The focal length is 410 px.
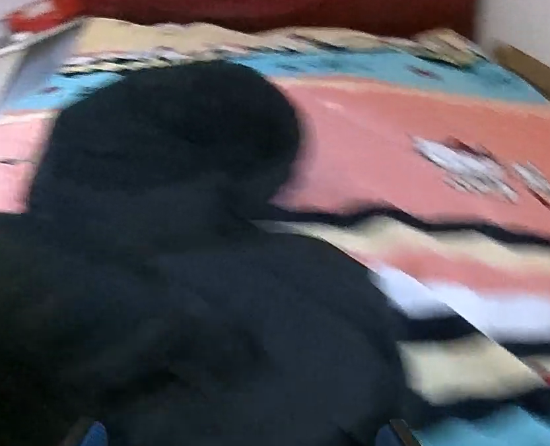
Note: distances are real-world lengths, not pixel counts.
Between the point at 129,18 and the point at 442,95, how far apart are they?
112.0 centimetres

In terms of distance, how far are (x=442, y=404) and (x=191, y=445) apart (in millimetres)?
181

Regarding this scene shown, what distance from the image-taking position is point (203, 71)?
0.472 meters

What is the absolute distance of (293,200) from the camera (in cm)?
48.8

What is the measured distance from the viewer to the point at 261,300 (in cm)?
24.4

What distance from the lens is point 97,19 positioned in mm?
1329

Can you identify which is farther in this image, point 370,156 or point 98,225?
point 370,156

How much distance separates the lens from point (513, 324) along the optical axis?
0.316 metres

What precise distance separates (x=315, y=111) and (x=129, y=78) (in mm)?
369

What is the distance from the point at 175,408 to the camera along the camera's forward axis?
198 millimetres

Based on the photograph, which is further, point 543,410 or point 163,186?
point 163,186

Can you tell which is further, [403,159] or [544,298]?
[403,159]

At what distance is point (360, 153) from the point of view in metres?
0.599

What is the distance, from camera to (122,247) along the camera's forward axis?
1.153ft

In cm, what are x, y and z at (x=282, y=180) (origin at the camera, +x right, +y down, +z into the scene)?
(0.9, -4.5, 42.9)

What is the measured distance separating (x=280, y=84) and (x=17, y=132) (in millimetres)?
583

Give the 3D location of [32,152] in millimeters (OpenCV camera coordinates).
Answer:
(-424, -148, 636)

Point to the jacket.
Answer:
(127,327)
